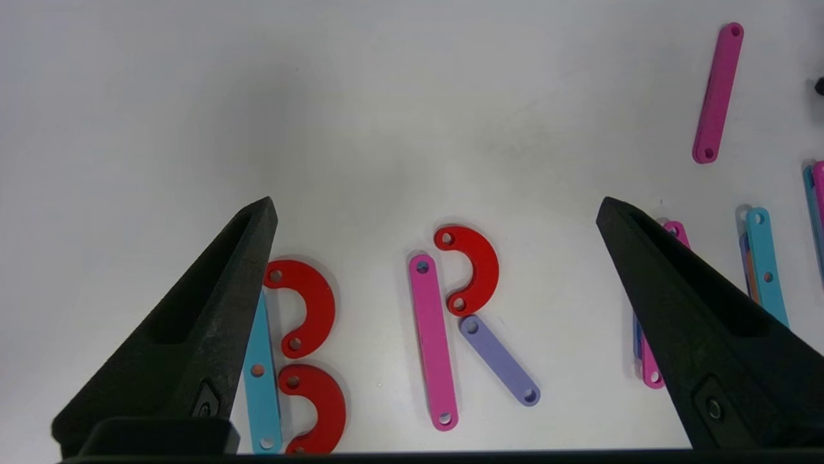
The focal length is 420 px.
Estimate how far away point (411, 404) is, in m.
0.31
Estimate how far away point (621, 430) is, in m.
0.33
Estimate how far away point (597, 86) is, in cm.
34.5
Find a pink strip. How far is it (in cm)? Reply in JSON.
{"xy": [427, 301], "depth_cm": 30.6}
